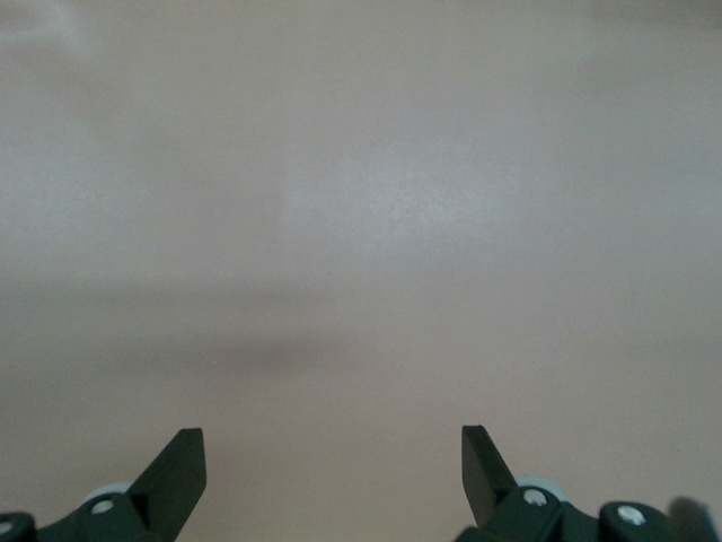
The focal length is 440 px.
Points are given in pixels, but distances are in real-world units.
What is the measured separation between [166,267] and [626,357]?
2.284 feet

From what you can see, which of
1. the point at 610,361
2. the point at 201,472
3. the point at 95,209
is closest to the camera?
the point at 201,472

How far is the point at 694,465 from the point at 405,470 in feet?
1.50

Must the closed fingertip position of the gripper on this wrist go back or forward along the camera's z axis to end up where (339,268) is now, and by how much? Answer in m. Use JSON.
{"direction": "forward", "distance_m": 0.464}

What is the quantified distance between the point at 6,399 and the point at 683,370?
1008 millimetres

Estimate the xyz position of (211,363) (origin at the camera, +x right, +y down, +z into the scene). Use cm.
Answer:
(-22.1, 13.1, 63.3)

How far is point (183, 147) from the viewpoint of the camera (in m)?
0.60

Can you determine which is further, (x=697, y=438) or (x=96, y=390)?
(x=697, y=438)

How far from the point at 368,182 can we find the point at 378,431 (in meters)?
0.37

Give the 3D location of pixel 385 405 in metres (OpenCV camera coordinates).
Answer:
(0.032, 0.199, 0.651)

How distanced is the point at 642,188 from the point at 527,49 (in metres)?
0.26

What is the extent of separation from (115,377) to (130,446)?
0.11m

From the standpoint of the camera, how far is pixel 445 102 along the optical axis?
2.008ft

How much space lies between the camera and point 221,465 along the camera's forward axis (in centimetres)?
64.9

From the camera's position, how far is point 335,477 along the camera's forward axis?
65.9 cm

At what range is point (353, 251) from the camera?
627mm

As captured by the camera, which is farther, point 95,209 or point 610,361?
point 610,361

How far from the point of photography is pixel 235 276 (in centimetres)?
62.2

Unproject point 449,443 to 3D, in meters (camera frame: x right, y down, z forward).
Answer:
(0.130, 0.259, 0.662)

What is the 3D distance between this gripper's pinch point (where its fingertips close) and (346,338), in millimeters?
476

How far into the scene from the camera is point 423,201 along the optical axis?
24.57 inches

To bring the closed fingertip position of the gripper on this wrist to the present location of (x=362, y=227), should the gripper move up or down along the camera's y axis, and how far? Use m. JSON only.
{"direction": "up", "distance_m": 0.124}

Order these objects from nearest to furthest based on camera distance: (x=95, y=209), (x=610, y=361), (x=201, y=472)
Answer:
(x=201, y=472) < (x=95, y=209) < (x=610, y=361)

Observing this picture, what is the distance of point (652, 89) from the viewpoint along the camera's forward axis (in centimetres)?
62.3

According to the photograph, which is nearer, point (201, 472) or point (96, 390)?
point (201, 472)

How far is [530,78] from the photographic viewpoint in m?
0.61

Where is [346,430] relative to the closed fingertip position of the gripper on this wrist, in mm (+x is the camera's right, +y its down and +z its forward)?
(-15, 177, 489)
